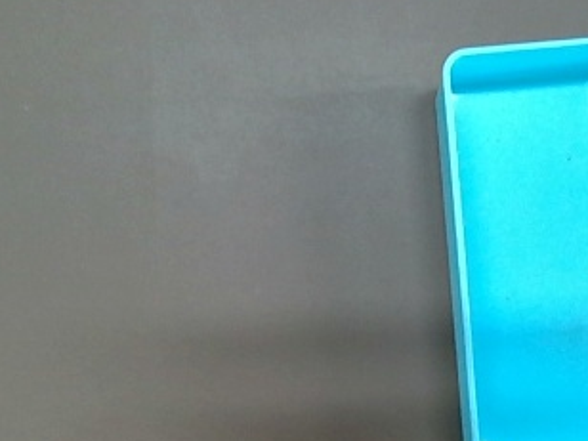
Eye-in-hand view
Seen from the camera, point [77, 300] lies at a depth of 22.5 in.
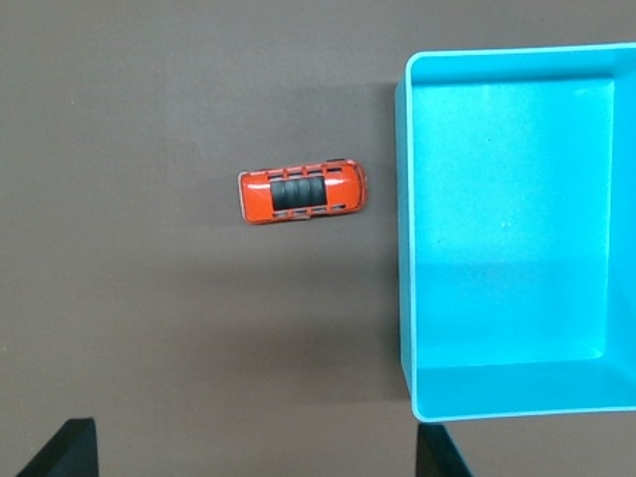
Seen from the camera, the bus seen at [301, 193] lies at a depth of 19.8 in.
